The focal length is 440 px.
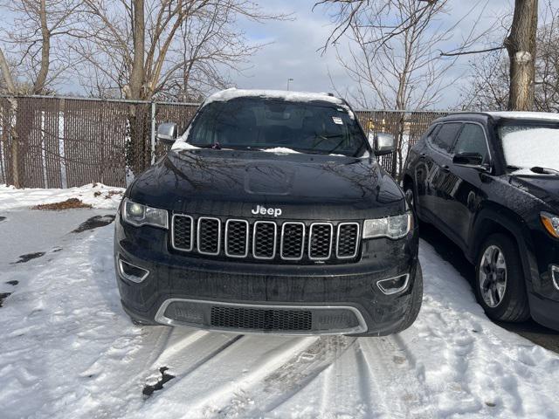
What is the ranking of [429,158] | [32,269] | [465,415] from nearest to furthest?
[465,415] < [32,269] < [429,158]

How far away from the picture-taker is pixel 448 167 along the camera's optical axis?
5.01 metres

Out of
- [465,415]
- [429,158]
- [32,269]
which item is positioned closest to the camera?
[465,415]

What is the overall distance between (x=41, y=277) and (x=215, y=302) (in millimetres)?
2527

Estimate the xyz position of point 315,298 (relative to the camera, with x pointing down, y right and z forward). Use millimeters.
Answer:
(497, 203, 2484)

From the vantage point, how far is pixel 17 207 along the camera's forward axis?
7.61 metres

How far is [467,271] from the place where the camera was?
4.98 meters

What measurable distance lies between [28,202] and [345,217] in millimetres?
7380

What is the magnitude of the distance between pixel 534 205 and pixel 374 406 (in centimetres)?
193

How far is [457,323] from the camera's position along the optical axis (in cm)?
351

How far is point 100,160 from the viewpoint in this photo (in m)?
9.48

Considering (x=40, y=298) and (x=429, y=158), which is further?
(x=429, y=158)

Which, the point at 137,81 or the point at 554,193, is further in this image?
the point at 137,81

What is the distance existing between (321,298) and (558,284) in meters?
1.71

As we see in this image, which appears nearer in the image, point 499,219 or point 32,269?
point 499,219

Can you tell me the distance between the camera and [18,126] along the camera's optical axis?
9312 mm

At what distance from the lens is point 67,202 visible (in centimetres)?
774

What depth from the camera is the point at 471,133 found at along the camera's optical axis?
4859mm

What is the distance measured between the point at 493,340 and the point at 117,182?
835 cm

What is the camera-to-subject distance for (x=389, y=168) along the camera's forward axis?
9.84 m

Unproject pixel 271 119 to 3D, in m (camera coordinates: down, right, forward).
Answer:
(-0.85, -0.08, 4.15)

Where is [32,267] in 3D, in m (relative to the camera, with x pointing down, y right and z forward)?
(0.60, -2.53, 4.55)

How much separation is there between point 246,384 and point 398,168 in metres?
8.14
